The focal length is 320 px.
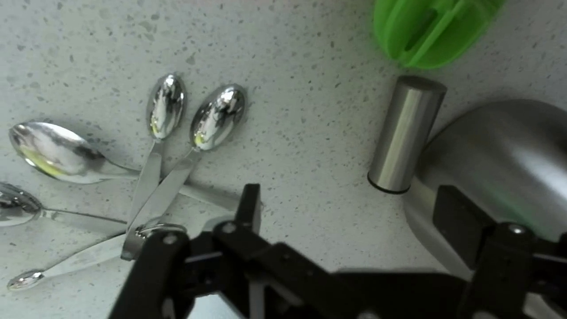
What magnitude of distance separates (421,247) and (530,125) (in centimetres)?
17.3

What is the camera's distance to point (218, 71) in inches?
7.47

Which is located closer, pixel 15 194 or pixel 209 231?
pixel 209 231

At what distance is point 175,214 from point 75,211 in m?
0.063

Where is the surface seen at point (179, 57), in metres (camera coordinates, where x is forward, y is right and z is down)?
(0.180, -0.059, -0.057)

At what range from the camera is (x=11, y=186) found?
194 millimetres

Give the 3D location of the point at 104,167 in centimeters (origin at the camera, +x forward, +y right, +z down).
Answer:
(19.6, -11.0, 0.4)

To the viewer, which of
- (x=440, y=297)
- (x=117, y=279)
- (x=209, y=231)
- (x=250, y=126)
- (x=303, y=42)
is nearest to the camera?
(x=440, y=297)

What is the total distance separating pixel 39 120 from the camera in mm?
179

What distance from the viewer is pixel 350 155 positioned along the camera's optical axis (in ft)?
0.827

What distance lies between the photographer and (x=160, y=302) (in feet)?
0.266

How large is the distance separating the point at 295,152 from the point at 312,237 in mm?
97

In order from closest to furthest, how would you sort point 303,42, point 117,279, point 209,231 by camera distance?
point 209,231, point 303,42, point 117,279

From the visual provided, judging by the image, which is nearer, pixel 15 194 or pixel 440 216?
pixel 440 216

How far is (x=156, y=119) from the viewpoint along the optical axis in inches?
7.42

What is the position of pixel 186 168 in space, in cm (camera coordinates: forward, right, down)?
(21.3, -6.5, 0.5)

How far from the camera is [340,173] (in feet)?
0.852

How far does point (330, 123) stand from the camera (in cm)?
23.1

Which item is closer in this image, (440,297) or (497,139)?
(440,297)

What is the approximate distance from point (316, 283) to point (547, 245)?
0.294 feet

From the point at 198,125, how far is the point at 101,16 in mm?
72

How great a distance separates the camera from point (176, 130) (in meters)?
0.202

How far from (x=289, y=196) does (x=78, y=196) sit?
0.477ft
